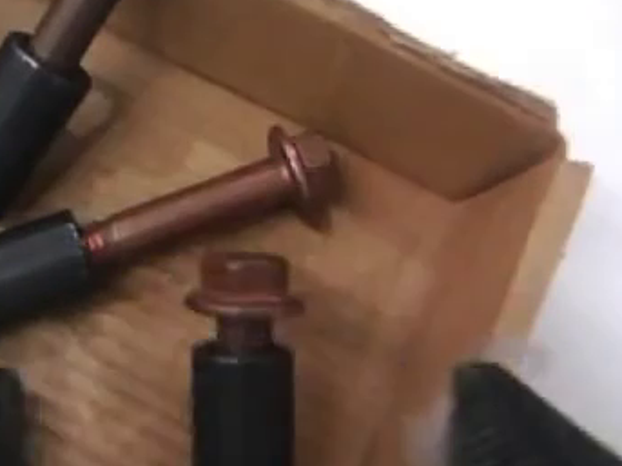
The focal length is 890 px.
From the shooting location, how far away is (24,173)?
0.534 feet

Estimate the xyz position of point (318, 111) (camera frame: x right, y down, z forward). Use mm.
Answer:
(1, -25, 181)

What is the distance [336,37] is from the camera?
0.517 feet

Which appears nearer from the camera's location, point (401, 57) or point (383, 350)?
point (401, 57)

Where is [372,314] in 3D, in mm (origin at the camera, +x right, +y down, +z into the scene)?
(12, 17, 185)

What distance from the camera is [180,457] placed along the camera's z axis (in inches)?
6.82

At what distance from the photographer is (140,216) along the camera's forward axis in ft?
0.565

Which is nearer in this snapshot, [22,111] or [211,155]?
[22,111]

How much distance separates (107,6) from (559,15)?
0.110m

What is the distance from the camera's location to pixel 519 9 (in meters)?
0.209

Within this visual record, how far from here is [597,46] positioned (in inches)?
8.24

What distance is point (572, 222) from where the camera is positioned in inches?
6.04

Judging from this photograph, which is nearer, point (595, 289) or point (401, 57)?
point (401, 57)

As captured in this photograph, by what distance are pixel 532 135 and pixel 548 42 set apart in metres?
0.058

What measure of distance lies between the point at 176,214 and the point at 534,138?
0.068 m

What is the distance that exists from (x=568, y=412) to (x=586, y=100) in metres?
0.069

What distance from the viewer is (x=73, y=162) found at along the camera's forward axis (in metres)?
0.183

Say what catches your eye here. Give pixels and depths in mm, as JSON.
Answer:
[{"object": "cardboard box", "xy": [381, 87], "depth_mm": 165}]
